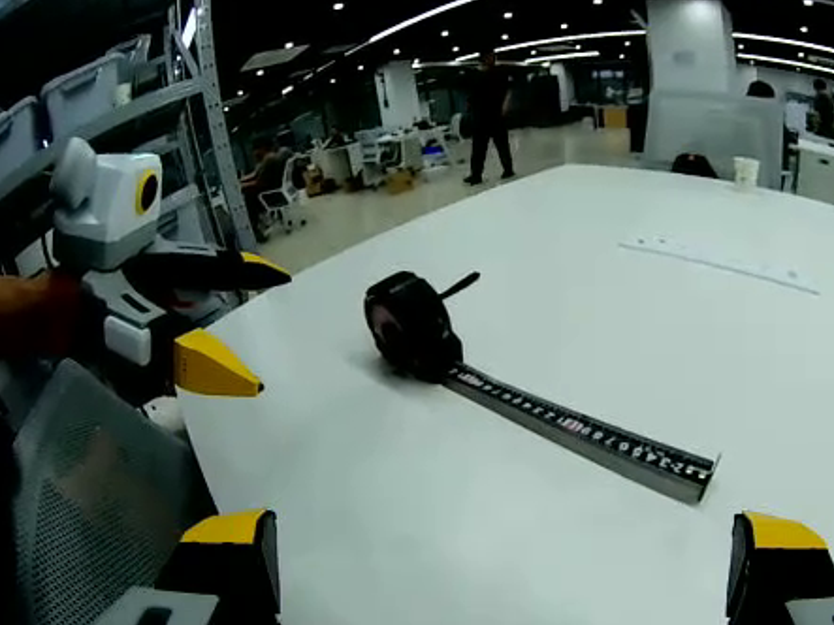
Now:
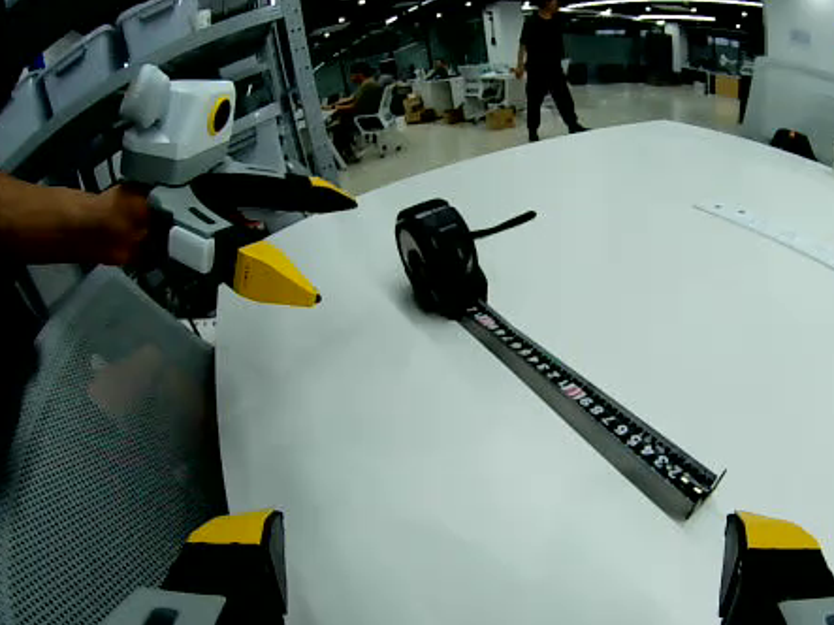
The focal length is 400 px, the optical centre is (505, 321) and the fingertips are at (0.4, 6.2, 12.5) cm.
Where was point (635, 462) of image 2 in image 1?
[642, 469]
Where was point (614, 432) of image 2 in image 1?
[618, 449]
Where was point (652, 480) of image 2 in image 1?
[660, 479]
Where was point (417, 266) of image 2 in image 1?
[392, 337]
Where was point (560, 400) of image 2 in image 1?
[561, 434]
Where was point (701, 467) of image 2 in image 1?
[699, 458]
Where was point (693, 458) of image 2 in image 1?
[690, 453]
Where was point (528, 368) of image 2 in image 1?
[523, 414]
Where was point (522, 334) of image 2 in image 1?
[508, 385]
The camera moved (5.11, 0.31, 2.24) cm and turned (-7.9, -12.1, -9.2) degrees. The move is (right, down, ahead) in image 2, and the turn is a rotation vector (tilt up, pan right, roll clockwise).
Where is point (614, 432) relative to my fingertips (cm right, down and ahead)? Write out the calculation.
Same point in image 1: (618, 449)
Lens distortion: small
Without the rotation = (618, 449) rotated by (7.9, 12.1, 9.2) degrees = (690, 422)
Shift in x = 690 - 614 = 76 px
Pixels from centre = 690 - 505 = 185 px
Depth = (focal length · move right - pixels from centre · move ahead) / shift = (400 · 5.11 - 185 · 2.24) / 76 = (2044 - 414.4) / 76 = 1629.6 / 76 = 21.4 cm
Right of the camera ≈ 6.2 cm
Down from the camera ≈ 6.2 cm
From the fingertips = (right, down, depth) - fingertips = (6.2, 6.2, 21.4) - (0.4, 6.2, 12.5) = (5.8, 0.0, 8.9) cm
Would closing now pinch that exact spot? no
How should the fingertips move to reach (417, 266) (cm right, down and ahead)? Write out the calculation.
Same point in image 1: (392, 337)
Lens distortion: small
Without the rotation = (392, 337) rotated by (7.9, 12.1, 9.2) degrees = (482, 271)
Shift in x = 482 - 417 = 65 px
Pixels from centre = 482 - 505 = -23 px
Depth = (focal length · move right - pixels from centre · move ahead) / shift = (400 · 5.11 - (-23) · 2.24) / 65 = (2044 - (-51.52)) / 65 = 2095.52 / 65 = 32.2 cm
Right of the camera ≈ -7.3 cm
Down from the camera ≈ -4.6 cm
From the fingertips = (right, down, depth) - fingertips = (-7.3, -4.6, 32.2) - (0.4, 6.2, 12.5) = (-7.7, -10.8, 19.7) cm
Would closing now pinch that exact spot? no
